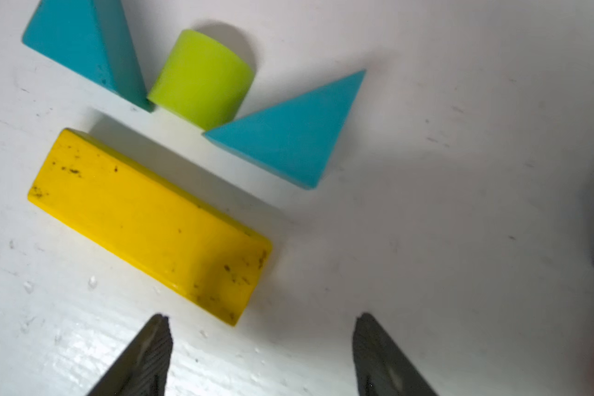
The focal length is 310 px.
Query: At which pixel can you see a lime-green block, and how far away, in centimeters?
Result: column 203, row 77, 11.6 cm
Query: Find a yellow bar. Give the pixel, then the depth in centimeters.
Result: column 152, row 224, 11.4 cm
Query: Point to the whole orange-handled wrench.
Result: This photo doesn't show any whole orange-handled wrench.
